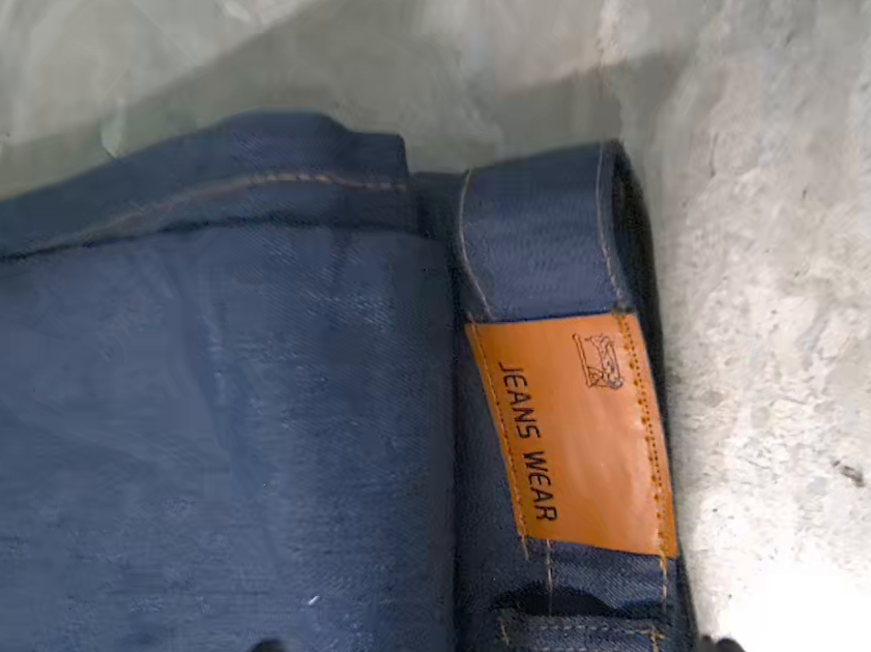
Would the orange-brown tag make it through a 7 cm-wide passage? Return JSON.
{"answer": true}
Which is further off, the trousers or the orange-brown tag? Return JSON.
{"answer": "trousers"}
